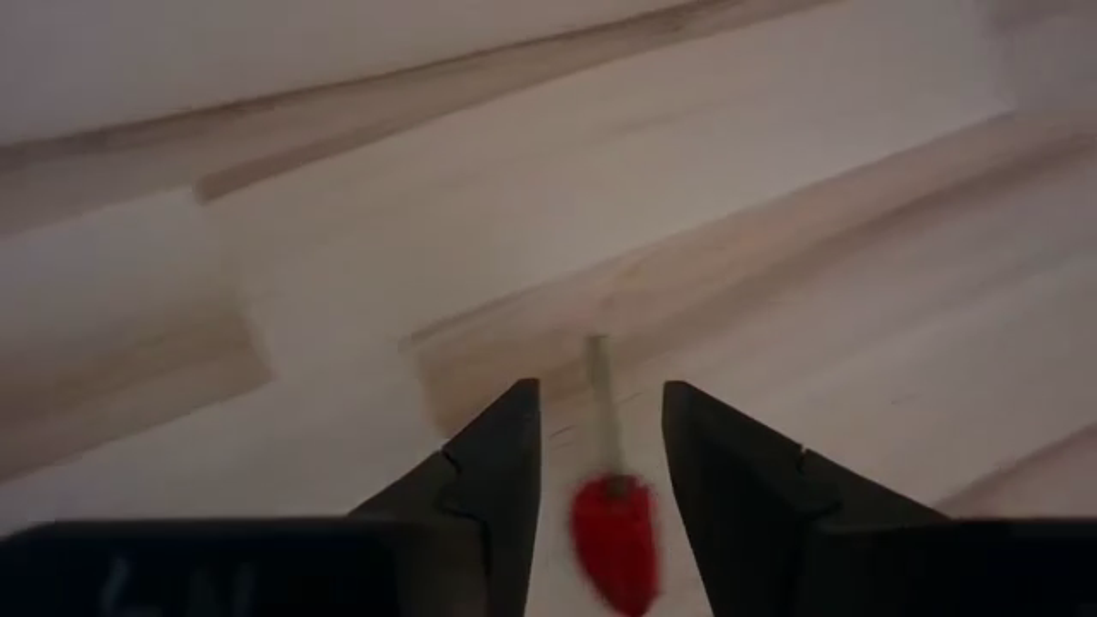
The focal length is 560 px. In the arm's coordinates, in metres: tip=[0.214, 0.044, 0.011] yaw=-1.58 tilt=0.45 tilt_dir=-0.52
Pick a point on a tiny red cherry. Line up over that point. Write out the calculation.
Tiny red cherry: at (616, 540)
Going straight down, the gripper lands at: (572, 397)
Offset right in the picture: about 0.009 m
Offset up in the picture: about -0.034 m
Picture right, in the arm's axes = (cos(yaw), sin(yaw)) = (cos(-1.58), sin(-1.58)) = (-0.009, -1.000)
Picture up, in the arm's axes = (-sin(yaw), cos(yaw)) = (1.000, -0.009)
Move = offset right * picture right + offset up * picture up = 0.009 * (-0.009, -1.000) + (-0.034) * (1.000, -0.009) = (-0.034, -0.009) m
Target = tip + move = (0.214, 0.044) + (-0.034, -0.009) = (0.180, 0.035) m
Length of the move = sqrt((-0.034)^2 + (-0.009)^2) = 0.035 m
Lined up before moving (within 0.02 m)? 0.035 >= 0.02, so no
